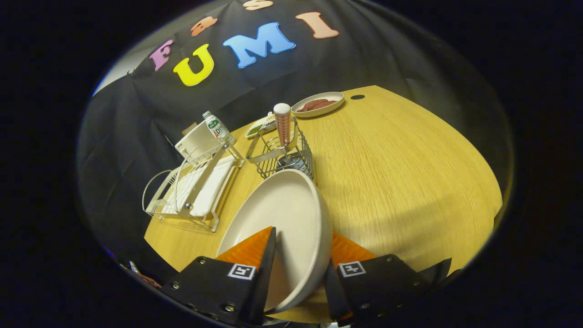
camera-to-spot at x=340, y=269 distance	6.2 cm
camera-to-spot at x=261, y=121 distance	59.4 cm
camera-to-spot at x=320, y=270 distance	6.8 cm
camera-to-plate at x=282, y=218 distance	15.7 cm
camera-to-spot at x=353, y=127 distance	32.9 cm
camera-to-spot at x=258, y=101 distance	73.5 cm
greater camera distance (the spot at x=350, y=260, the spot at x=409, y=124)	the spot at x=409, y=124
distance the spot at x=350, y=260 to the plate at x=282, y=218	9.6 cm
